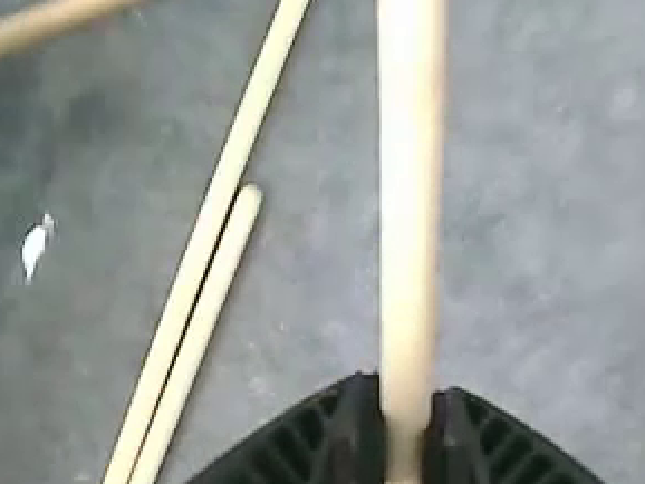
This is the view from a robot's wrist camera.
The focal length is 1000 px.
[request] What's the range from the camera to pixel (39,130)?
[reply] about 0.242 m
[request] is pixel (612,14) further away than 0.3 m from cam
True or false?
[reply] false
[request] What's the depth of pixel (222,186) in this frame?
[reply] about 0.239 m
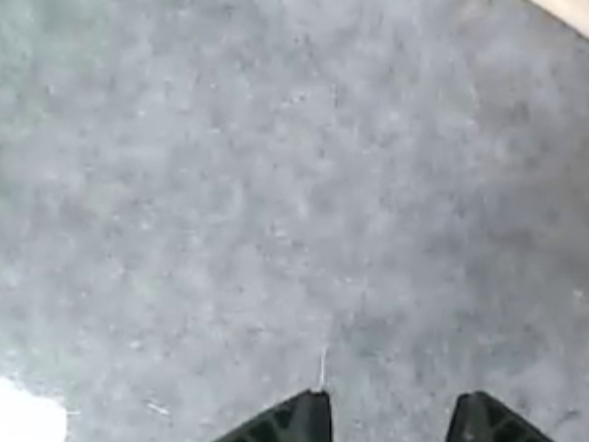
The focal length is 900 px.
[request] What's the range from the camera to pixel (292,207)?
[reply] about 0.167 m
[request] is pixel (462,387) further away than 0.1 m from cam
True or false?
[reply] true
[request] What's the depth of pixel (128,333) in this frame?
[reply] about 0.173 m
